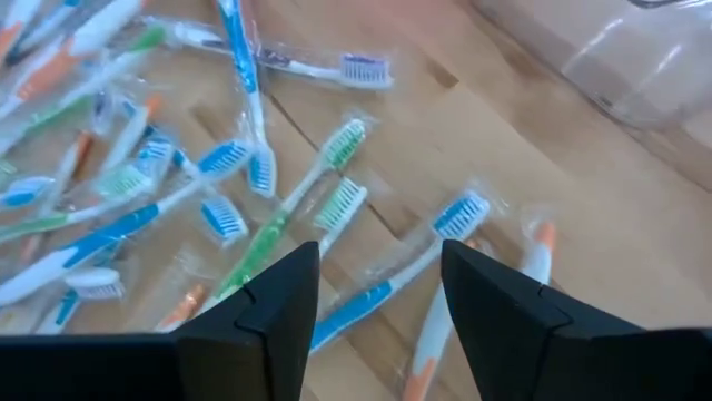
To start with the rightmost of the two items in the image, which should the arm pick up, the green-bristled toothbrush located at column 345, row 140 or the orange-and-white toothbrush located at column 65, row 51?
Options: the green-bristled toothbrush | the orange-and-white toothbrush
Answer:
the green-bristled toothbrush
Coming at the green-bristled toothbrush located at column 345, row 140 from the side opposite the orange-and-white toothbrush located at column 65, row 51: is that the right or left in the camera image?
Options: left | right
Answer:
right
